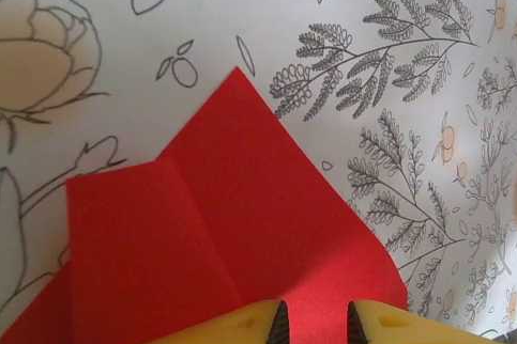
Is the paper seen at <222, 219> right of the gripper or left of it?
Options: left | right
left

